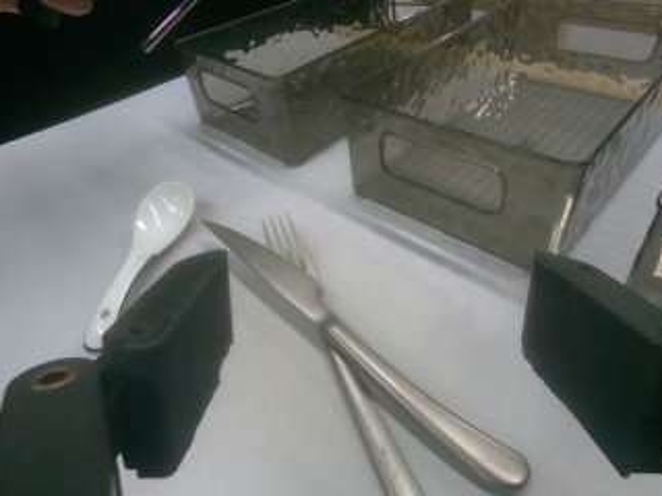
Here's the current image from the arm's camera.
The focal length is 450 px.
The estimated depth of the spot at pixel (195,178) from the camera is 373 millimetres.
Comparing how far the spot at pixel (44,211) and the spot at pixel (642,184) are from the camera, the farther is the spot at pixel (44,211).
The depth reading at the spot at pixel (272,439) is 204 millimetres.
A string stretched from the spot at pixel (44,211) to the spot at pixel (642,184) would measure 450 millimetres.
